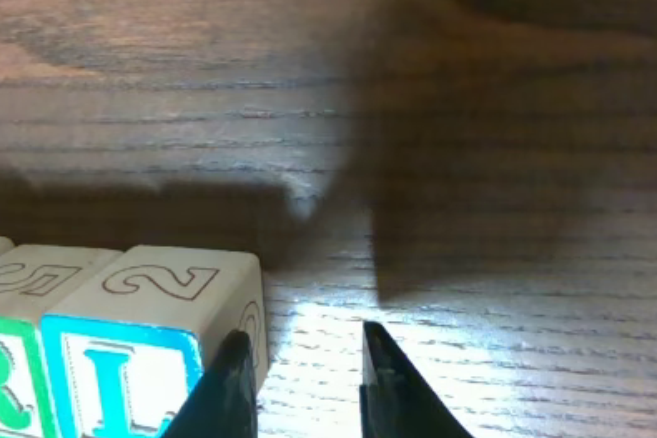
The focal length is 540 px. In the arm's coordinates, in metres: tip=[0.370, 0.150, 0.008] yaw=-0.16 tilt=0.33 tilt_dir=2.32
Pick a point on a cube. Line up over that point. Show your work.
Cube: pixel (137, 328)
Spot straight below the gripper: (314, 327)
Gap right in the picture ≈ -0.022 m
Gap up in the picture ≈ 0.012 m
Picture right, in the arm's axes = (cos(yaw), sin(yaw)) = (cos(-0.16), sin(-0.16)) = (0.987, -0.159)
Picture up, in the arm's axes = (-sin(yaw), cos(yaw)) = (0.159, 0.987)
Move = gap right × picture right + gap up × picture up = -0.022 × (0.987, -0.159) + 0.012 × (0.159, 0.987) = (-0.020, 0.015) m
Goal = tip + move = (0.370, 0.150) + (-0.020, 0.015) = (0.350, 0.165) m
Distance to move = √((-0.020)² + 0.015²) = 0.025 m
Lined up before the move (within 0.02 m)? 0.025 ≥ 0.02, so no
